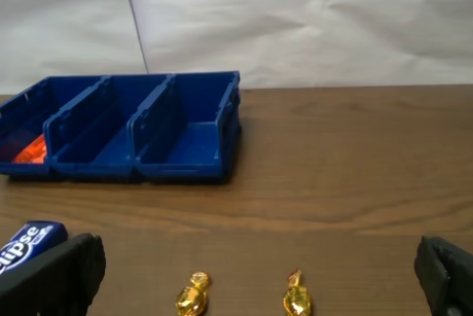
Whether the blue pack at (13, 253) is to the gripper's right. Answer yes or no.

no

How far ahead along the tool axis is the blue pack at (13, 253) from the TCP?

12.3 cm

